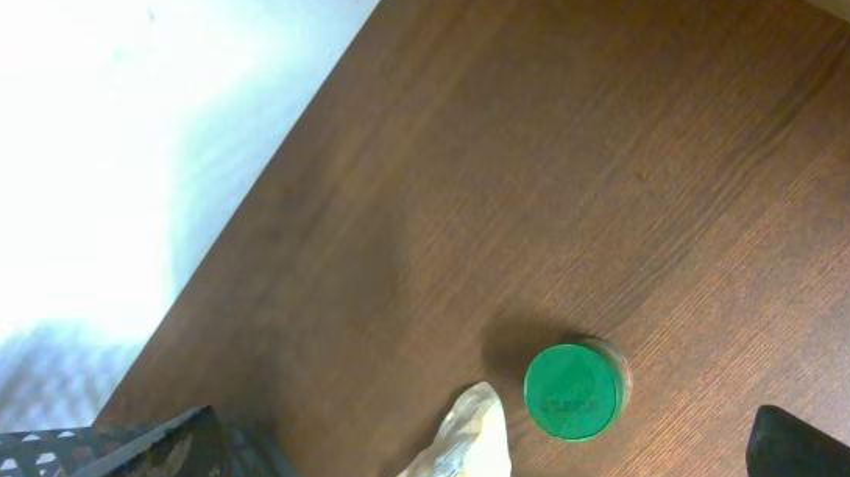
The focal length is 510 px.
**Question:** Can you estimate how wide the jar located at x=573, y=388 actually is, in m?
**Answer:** Approximately 0.069 m.

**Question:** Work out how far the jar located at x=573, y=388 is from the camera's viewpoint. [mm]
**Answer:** It's 344 mm away.

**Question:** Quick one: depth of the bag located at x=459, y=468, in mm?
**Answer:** Depth: 390 mm.

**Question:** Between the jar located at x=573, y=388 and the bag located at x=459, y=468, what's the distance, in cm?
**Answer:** roughly 11.9 cm

